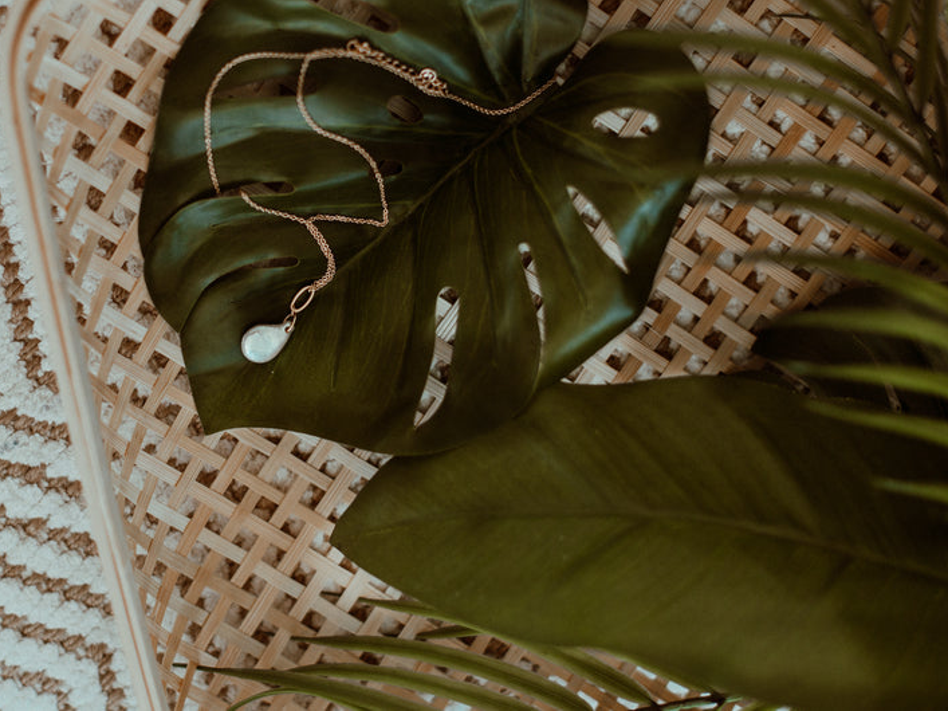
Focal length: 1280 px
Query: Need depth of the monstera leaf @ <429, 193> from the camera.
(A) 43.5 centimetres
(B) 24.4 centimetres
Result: A
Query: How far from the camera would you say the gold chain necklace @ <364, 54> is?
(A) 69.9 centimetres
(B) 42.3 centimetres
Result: B
